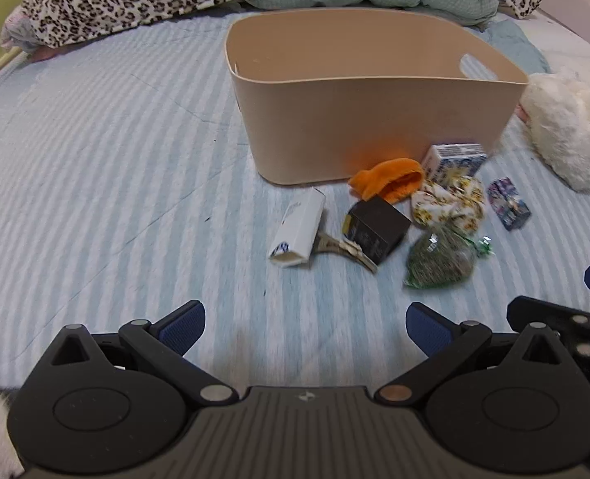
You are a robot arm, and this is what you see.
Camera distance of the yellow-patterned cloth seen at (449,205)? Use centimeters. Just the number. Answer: 23.3
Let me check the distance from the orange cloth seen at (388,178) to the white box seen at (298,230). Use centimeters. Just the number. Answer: 9.1
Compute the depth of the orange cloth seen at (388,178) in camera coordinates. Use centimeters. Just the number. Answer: 24.6
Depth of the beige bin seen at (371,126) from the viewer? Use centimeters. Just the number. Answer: 22.2
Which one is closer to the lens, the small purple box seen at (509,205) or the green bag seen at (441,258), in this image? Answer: green bag
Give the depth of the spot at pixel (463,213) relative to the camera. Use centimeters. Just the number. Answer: 22.9
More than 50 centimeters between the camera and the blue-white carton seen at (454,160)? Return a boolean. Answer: False
